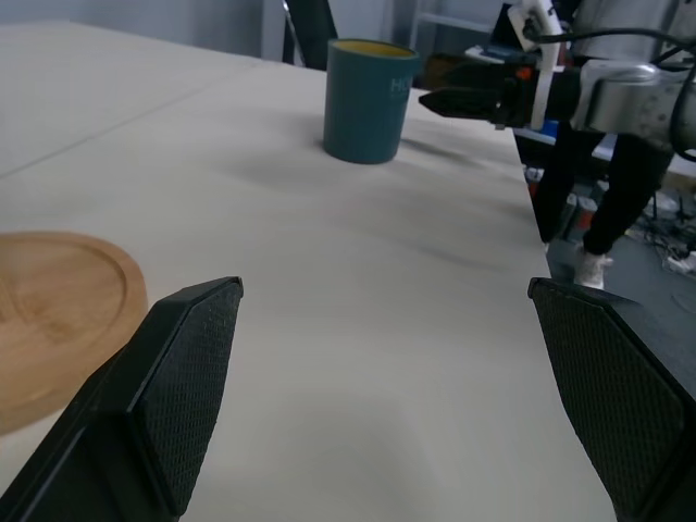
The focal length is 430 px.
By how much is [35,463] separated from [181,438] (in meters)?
0.02

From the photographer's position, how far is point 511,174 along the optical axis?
1.411ft

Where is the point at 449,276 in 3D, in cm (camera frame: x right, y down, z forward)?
(6.4, 0.9, 27.3)

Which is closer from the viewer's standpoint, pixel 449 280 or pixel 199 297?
pixel 199 297

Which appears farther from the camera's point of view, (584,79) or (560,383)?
(584,79)

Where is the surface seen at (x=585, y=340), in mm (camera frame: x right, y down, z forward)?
(44, 14, 79)

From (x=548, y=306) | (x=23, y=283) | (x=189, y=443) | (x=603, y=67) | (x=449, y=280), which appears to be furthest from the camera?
(x=603, y=67)

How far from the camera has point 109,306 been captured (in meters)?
0.20

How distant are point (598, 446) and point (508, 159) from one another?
1.427 ft

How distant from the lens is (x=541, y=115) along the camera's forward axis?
0.40 m

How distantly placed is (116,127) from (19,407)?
31.7 centimetres

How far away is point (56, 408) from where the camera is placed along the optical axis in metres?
0.17

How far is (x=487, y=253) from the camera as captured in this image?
303 millimetres

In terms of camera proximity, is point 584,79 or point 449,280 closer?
point 449,280

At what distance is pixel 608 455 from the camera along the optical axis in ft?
0.23

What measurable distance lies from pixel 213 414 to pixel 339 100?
345mm

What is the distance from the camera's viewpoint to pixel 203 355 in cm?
7.8

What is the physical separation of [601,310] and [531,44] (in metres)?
0.41

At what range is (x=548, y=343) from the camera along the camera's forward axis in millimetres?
94

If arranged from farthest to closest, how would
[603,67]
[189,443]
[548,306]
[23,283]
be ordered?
1. [603,67]
2. [23,283]
3. [548,306]
4. [189,443]

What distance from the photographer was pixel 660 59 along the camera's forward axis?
37.7cm

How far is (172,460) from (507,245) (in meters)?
0.29

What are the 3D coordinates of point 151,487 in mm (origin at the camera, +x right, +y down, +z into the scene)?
(-29, 33, 62)
